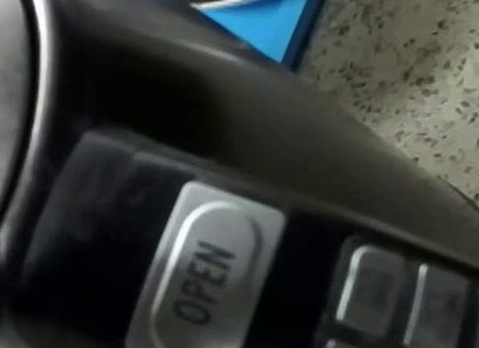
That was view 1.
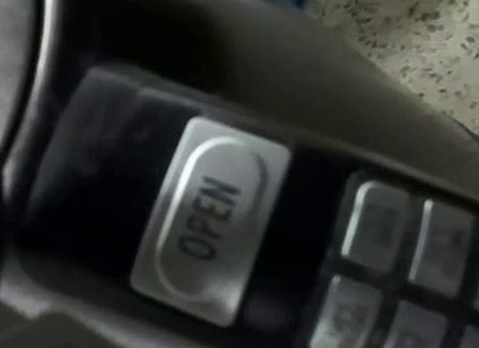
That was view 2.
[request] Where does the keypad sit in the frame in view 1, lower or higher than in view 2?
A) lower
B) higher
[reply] A
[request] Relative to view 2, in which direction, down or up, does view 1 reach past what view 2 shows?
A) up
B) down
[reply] A
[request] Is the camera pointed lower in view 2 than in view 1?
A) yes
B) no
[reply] A
